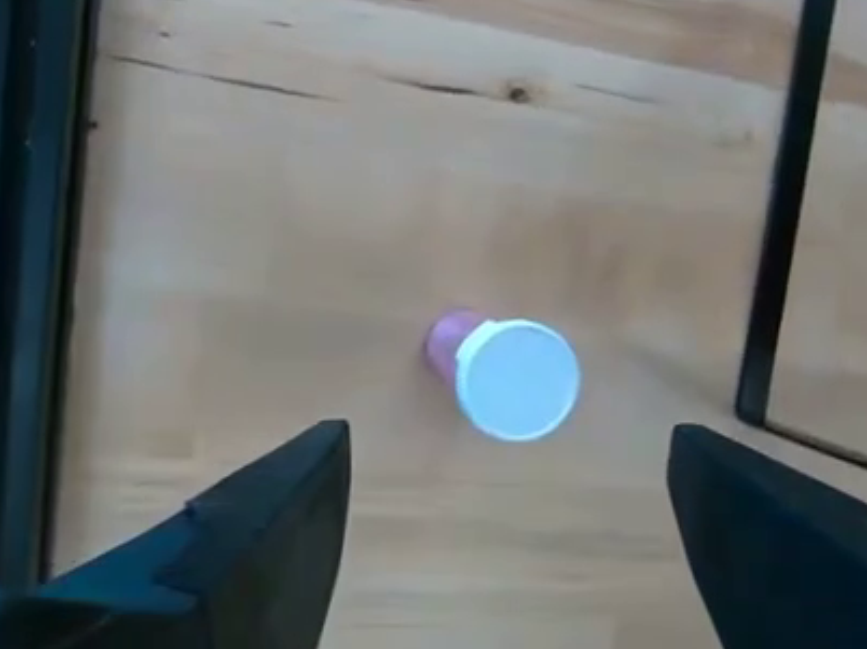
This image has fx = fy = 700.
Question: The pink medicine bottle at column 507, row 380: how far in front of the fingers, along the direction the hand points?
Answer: 1.7 inches

